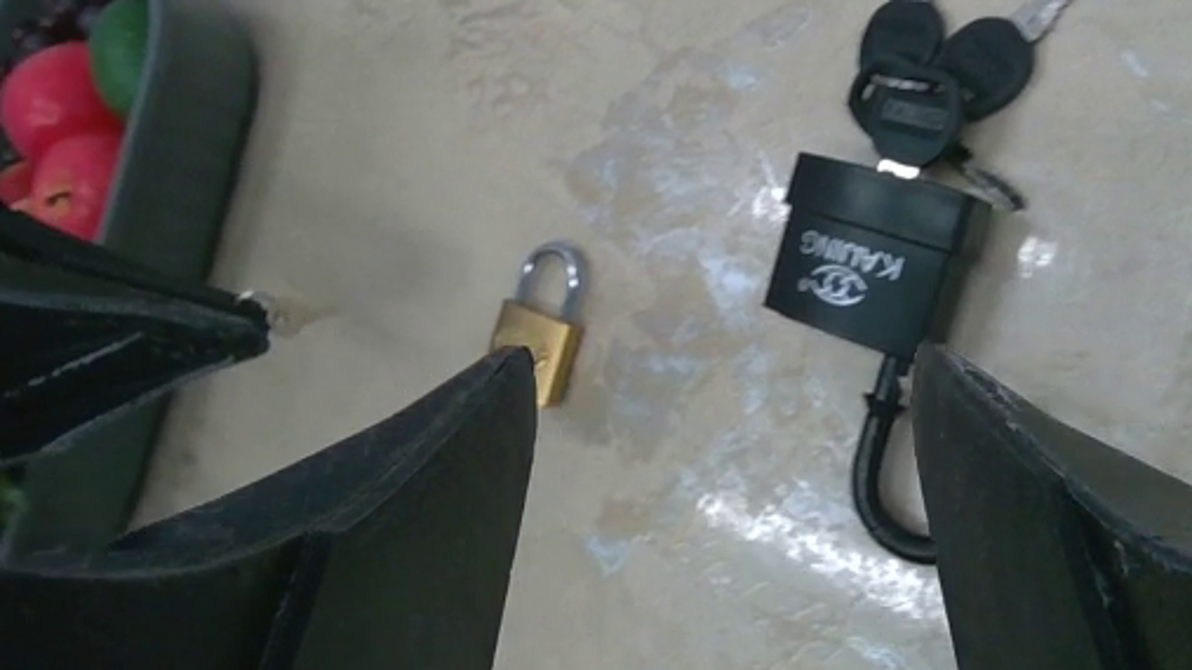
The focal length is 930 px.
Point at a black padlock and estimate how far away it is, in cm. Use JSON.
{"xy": [880, 250], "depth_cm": 24.9}
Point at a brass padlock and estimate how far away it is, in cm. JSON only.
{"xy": [530, 327], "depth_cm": 34.0}
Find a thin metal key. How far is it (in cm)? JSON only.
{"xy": [988, 52], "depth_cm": 26.2}
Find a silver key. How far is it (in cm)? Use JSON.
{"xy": [1035, 17], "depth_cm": 26.2}
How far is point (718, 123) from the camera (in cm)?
32.0
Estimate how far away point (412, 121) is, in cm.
41.8
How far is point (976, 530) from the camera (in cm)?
10.9
